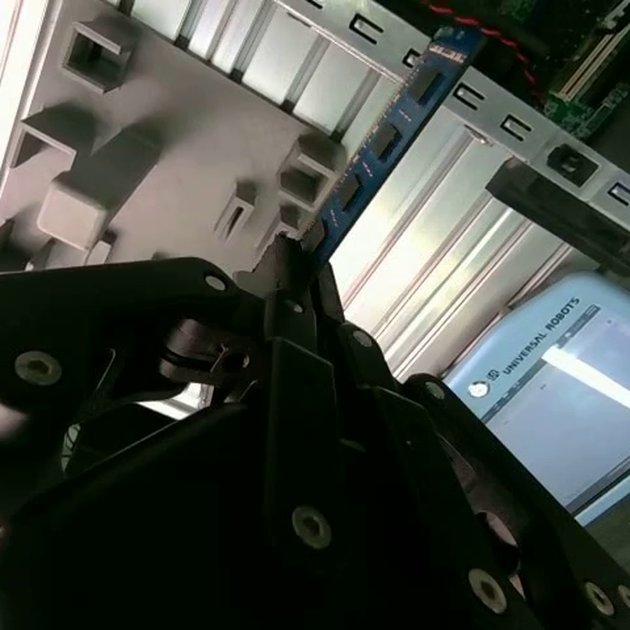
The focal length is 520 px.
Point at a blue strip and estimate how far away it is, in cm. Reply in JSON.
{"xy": [452, 51], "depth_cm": 13.3}
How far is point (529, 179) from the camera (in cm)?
22.0
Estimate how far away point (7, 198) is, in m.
0.382
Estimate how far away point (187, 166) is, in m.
0.365
